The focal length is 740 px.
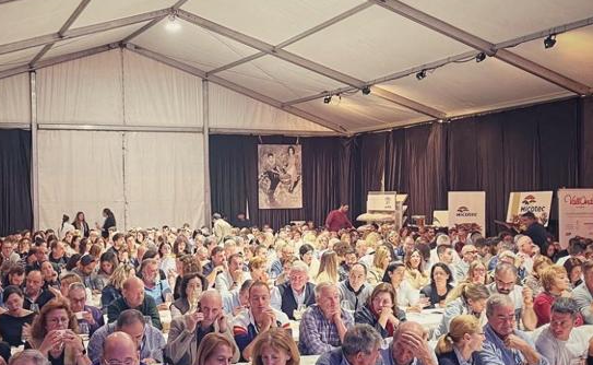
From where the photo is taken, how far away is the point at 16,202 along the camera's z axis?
62.1ft

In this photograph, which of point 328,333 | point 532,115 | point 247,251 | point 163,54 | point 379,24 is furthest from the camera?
point 163,54

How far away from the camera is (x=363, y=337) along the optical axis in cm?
416

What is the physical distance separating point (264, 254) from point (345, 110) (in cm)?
1071

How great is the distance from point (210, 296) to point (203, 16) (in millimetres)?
11211

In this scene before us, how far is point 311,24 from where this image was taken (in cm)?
1429

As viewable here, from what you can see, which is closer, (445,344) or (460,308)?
(445,344)

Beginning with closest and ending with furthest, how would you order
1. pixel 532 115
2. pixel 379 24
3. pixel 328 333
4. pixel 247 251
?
1. pixel 328 333
2. pixel 247 251
3. pixel 379 24
4. pixel 532 115

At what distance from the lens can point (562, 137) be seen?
15.5 meters

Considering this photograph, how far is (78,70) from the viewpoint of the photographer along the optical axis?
771 inches

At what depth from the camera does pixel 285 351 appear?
13.4ft

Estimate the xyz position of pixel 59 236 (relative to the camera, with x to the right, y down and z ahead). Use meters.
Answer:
(-6.27, 1.43, 19.09)

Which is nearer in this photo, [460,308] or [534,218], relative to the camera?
[460,308]

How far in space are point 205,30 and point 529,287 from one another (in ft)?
35.4

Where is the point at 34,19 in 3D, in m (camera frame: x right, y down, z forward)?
(-4.43, -2.76, 12.32)

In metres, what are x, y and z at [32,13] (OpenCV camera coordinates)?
(-4.27, -2.72, 11.79)

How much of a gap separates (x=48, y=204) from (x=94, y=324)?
1398 cm

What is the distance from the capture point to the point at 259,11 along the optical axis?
46.8 feet

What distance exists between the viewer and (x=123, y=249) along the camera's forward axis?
38.2 feet

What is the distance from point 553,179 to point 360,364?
41.7 feet

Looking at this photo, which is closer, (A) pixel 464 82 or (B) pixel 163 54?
(A) pixel 464 82

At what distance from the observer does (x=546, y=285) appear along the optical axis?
6.93 m

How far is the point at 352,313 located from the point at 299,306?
119 cm
